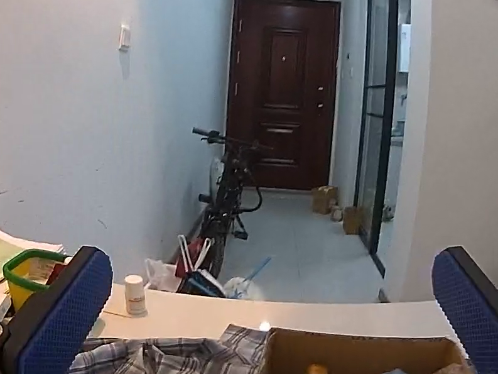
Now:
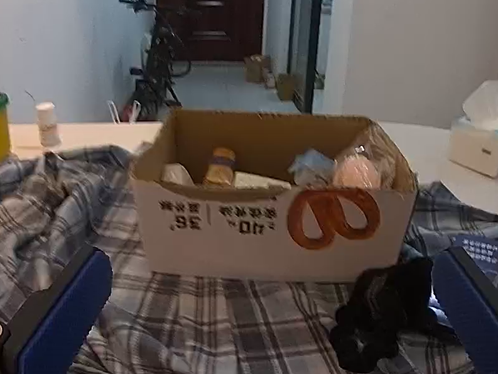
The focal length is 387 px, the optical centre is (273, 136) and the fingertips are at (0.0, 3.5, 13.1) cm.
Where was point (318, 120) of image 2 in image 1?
[403, 341]
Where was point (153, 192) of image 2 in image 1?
out of view
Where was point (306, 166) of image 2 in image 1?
out of view
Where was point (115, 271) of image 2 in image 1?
out of view
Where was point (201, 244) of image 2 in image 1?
out of view
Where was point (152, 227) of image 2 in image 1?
out of view
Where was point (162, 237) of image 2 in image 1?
out of view
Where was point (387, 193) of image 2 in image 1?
out of view
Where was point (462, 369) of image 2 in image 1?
out of view
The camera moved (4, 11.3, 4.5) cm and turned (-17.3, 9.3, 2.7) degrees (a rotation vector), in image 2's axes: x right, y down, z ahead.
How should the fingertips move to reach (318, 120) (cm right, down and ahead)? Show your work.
Match in image 1: (403, 341)
Lens distortion: too large to triangulate
Depth ~ 37.7 cm
Right of the camera = (x - centre x) * depth / focal length = (318 - 273) * 37.7 / 387 = 4.4 cm
Down from the camera = (y - centre y) * depth / focal length = (120 - 136) * 37.7 / 387 = -1.6 cm
Offset = (right, down, depth) - fingertips = (4.4, -1.6, 37.7) - (0.0, 3.5, 13.1) = (4.4, -5.1, 24.6) cm
Between the fingers? no
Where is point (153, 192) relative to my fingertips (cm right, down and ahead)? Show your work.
Match in image 1: out of view, so can't triangulate
Depth ~ 26.7 cm
Right of the camera ~ -8.6 cm
Down from the camera ~ 4.0 cm
Offset = (right, down, depth) - fingertips = (-8.6, 4.0, 26.7) - (0.0, 3.5, 13.1) = (-8.6, 0.5, 13.6) cm
Between the fingers? no
